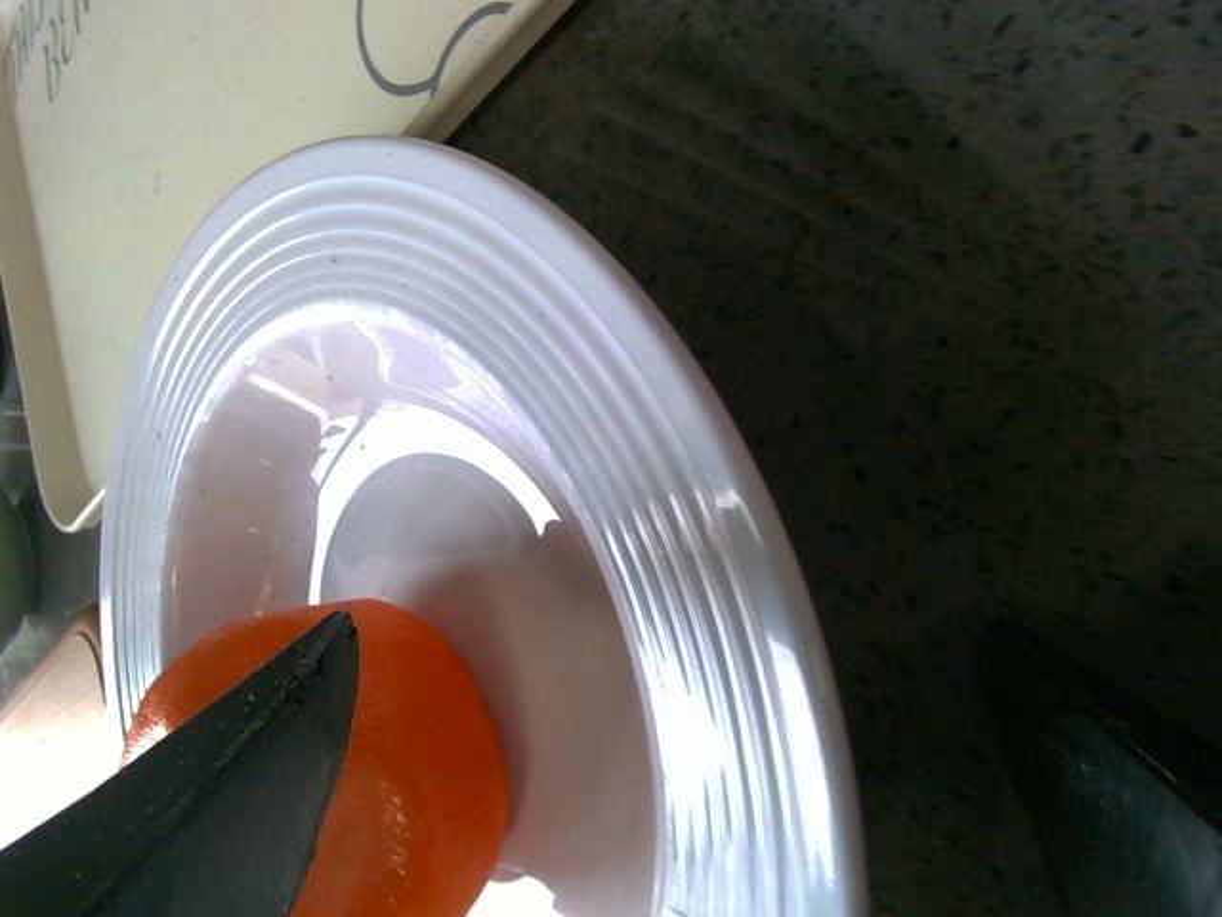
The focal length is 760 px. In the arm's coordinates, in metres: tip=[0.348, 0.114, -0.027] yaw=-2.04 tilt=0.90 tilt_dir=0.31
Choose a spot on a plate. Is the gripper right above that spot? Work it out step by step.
Plate: pixel (405, 392)
Spot straight below the gripper: (671, 638)
Gap right in the image ≈ -0.070 m
Gap up in the image ≈ 0.040 m
Image right, in the arm's axes = (cos(yaw), sin(yaw)) = (cos(-2.04), sin(-2.04)) = (-0.452, -0.892)
Image up, in the arm's axes = (-sin(yaw), cos(yaw)) = (0.892, -0.452)
Move = gap right × image right + gap up × image up = -0.070 × (-0.452, -0.892) + 0.040 × (0.892, -0.452) = (0.067, 0.044) m
Target = tip + move = (0.348, 0.114) + (0.067, 0.044) = (0.415, 0.158) m
Length of the move = √(0.067² + 0.044²) = 0.080 m
Lined up (within 0.02 m)? 0.080 ≥ 0.02, so no
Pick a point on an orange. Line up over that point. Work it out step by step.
Orange: pixel (413, 826)
Spot straight below the gripper: (671, 638)
Gap right in the image ≈ -0.045 m
Gap up in the image ≈ -0.034 m
Image right, in the arm's axes = (cos(yaw), sin(yaw)) = (cos(-2.04), sin(-2.04)) = (-0.452, -0.892)
Image up, in the arm's axes = (-sin(yaw), cos(yaw)) = (0.892, -0.452)
Move = gap right × image right + gap up × image up = -0.045 × (-0.452, -0.892) + (-0.034) × (0.892, -0.452) = (-0.010, 0.056) m
Target = tip + move = (0.348, 0.114) + (-0.010, 0.056) = (0.338, 0.170) m
Length of the move = √((-0.010)² + 0.056²) = 0.057 m
Already lined up (within 0.02 m)? 0.057 ≥ 0.02, so no
